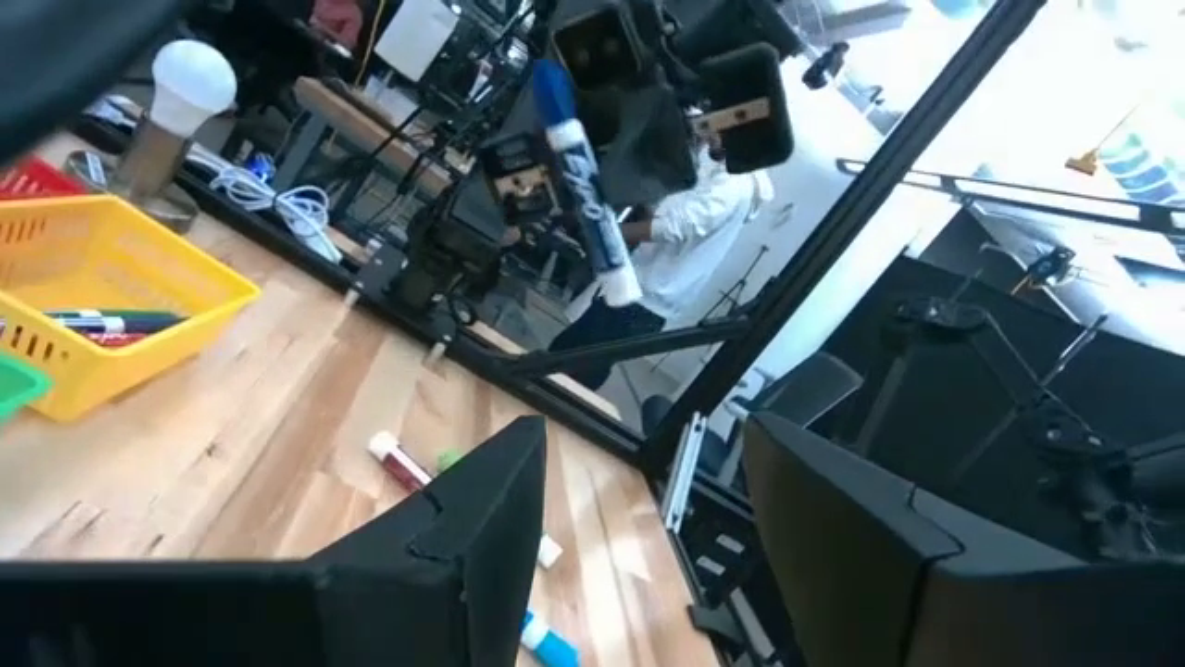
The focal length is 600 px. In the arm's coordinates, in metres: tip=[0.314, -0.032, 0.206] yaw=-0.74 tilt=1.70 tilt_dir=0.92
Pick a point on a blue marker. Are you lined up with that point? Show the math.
Blue marker: at (606, 249)
Going straight down, the gripper lands: below the image
Error right in the image ≈ -0.021 m
Error up in the image ≈ 0.184 m
Image right, in the arm's axes = (cos(yaw), sin(yaw)) = (cos(-0.74), sin(-0.74)) = (0.738, -0.674)
Image up, in the arm's axes = (-sin(yaw), cos(yaw)) = (0.674, 0.738)
Move = error right × image right + error up × image up = -0.021 × (0.738, -0.674) + 0.184 × (0.674, 0.738) = (0.109, 0.150) m
Goal = tip + move = (0.314, -0.032) + (0.109, 0.150) = (0.423, 0.118) m
Distance to move = √(0.109² + 0.150²) = 0.185 m
Lined up (within 0.02 m)? 0.185 ≥ 0.02, so no
